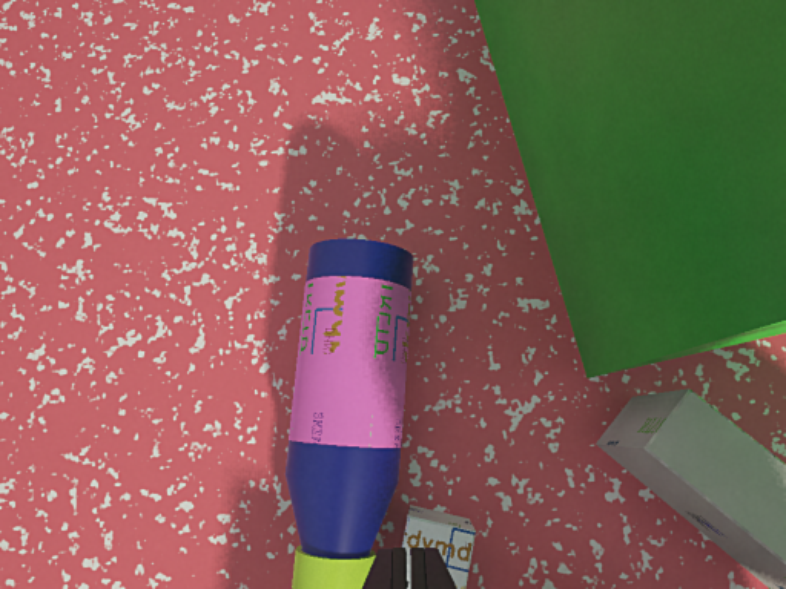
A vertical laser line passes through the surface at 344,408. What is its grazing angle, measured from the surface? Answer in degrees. 86
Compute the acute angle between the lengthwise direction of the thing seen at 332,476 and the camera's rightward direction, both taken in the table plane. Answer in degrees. 86
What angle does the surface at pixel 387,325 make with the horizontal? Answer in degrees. 41
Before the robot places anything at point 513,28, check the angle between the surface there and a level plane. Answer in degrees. 90
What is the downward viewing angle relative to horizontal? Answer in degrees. 77
